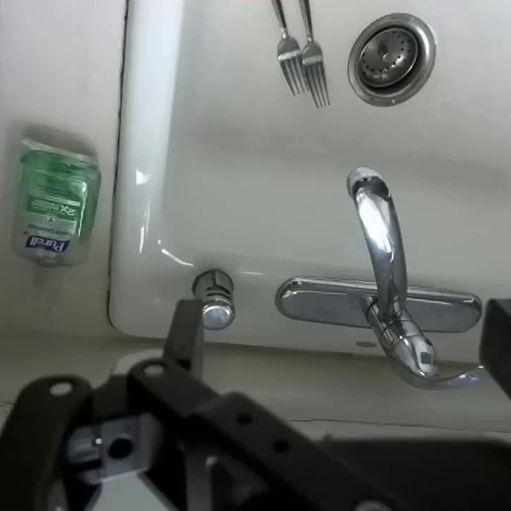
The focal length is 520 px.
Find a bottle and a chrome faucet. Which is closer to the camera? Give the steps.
Bottle: at (60, 172), depth ~ 46.5 cm
Chrome faucet: at (407, 346), depth ~ 52.7 cm
Comparison: 46.5 < 52.7
Closer to the camera: bottle
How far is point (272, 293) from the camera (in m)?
0.594
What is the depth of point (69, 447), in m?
0.096
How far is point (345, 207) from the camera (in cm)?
65.5
